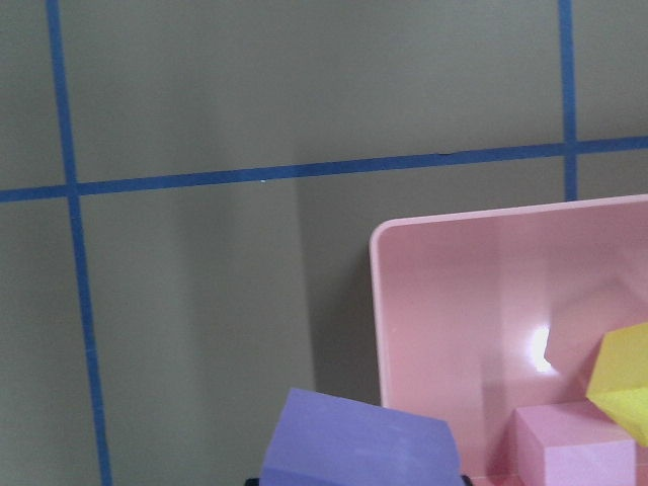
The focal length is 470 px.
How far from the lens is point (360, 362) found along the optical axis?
404 millimetres

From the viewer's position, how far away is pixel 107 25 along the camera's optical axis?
40.0 cm

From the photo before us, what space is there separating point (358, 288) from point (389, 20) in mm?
223

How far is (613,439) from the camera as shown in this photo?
32.9cm

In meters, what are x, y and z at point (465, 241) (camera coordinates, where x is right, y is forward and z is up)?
(0.112, 0.374, 0.003)

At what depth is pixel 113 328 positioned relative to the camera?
41.2 cm

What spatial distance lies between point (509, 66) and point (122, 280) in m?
0.373

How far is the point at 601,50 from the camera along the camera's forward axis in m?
0.382

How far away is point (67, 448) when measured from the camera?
1.372 ft

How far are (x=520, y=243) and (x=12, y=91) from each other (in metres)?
0.446

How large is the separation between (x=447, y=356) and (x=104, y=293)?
0.299m

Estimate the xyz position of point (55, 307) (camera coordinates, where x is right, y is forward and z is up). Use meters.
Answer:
(-0.237, 0.413, -0.055)

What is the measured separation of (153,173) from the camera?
40.0 cm

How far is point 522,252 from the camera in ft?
1.234

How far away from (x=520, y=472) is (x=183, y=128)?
15.59 inches

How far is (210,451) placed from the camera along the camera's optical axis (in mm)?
413

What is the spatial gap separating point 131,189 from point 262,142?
0.121 meters

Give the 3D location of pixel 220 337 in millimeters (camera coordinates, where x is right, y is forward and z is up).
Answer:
(-90, 408, -80)
